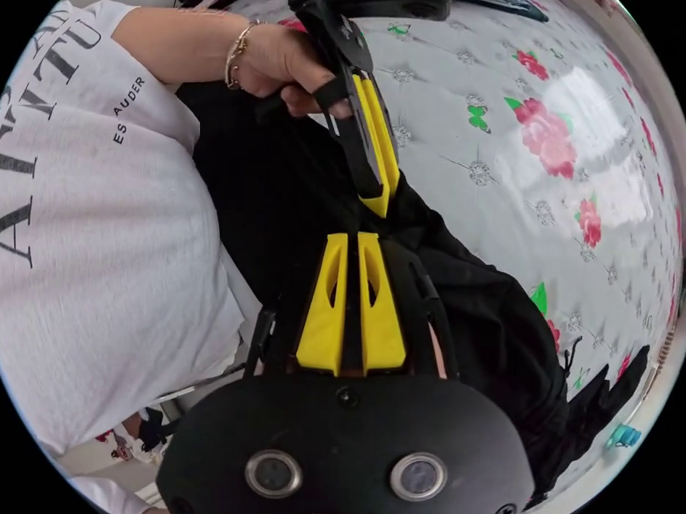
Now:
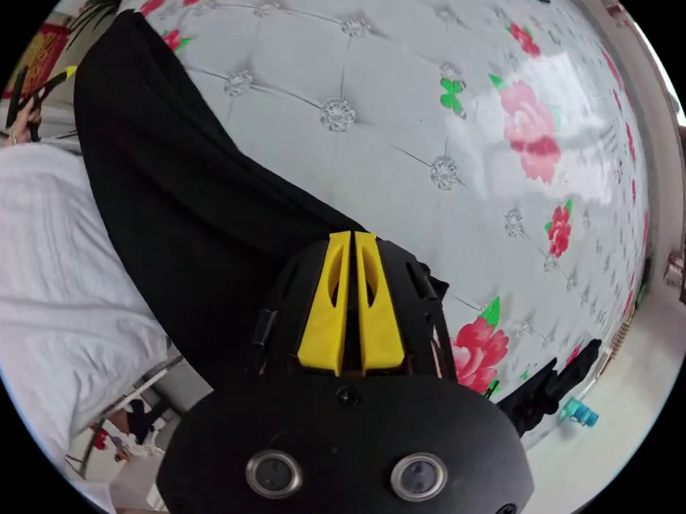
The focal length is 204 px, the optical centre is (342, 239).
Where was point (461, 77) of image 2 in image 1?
[483, 103]
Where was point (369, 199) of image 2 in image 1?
[425, 193]
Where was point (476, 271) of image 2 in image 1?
[519, 254]
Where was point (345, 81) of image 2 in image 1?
[401, 113]
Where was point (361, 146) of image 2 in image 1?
[416, 156]
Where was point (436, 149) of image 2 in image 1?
[471, 156]
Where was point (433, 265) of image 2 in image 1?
[479, 249]
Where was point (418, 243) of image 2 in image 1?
[466, 227]
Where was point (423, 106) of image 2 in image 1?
[457, 127]
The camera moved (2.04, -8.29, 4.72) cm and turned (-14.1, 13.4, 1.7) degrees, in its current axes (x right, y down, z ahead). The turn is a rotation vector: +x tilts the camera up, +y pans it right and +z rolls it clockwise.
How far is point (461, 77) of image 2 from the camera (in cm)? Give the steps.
Same point in image 1: (483, 103)
Lens distortion: too large to triangulate
Estimated depth ≈ 17.0 cm
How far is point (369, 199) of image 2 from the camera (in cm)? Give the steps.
Same point in image 1: (425, 193)
Lens distortion: small
Corrected for the turn = (425, 193) rotated by (14.1, -13.4, -1.7) degrees = (376, 139)
Shift in y = 139 - 199 = -60 px
Pixels from centre = 139 - 239 = -100 px
Depth = (focal length × move down - pixels from centre × move ahead) / shift = (204 × (-8.29) - (-100) × 4.72) / (-60) = (-1691.16 - (-472)) / (-60) = -1219.16 / (-60) = 20.3 cm
